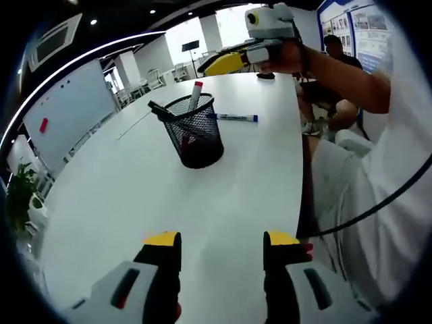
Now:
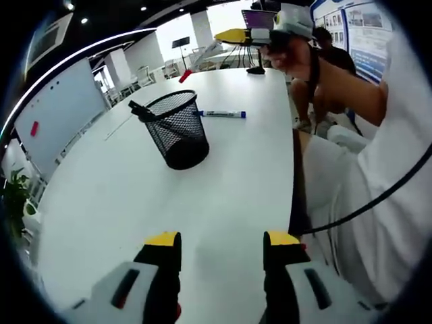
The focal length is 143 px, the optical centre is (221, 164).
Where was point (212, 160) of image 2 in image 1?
[226, 161]
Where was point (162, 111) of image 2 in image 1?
[180, 112]
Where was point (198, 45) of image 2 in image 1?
[207, 49]
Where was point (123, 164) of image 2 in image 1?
[136, 163]
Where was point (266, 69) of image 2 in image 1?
[275, 74]
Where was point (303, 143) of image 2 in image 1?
[312, 147]
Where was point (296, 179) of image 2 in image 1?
[305, 182]
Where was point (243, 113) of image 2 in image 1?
[255, 116]
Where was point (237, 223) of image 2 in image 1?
[250, 219]
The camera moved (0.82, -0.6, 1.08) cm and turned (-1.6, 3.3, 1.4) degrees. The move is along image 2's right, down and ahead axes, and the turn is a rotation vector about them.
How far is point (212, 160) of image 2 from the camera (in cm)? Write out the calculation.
Match in image 1: (226, 161)
Lens distortion: small
With the camera's turn undone = (226, 161) rotated by (1.6, -3.3, -1.4) degrees = (218, 157)
Parallax in x = 218 - 212 = 6 px, too small to triangulate
Depth ~ 22.1 cm
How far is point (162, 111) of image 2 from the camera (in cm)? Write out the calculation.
Match in image 1: (180, 112)
Lens distortion: too large to triangulate
Depth ~ 21.1 cm
